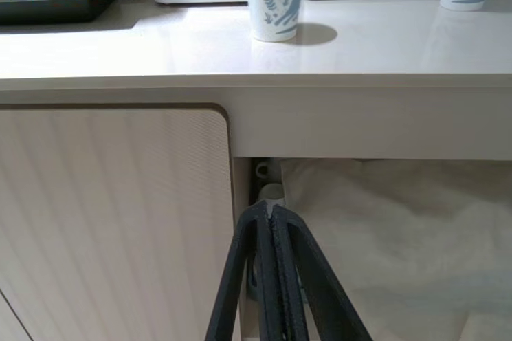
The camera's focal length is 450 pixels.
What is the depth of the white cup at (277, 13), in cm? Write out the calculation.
Physical size ≈ 5.4 cm
Opposite edges: (250, 13), (298, 13)
Size in pixels = 298 - 250 = 48 px
Depth = focal length × physical size / size in pixels = 450 × 5.4 / 48 = 50.6 cm
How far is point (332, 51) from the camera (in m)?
0.49
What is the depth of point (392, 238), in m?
0.76
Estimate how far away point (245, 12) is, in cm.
60.1
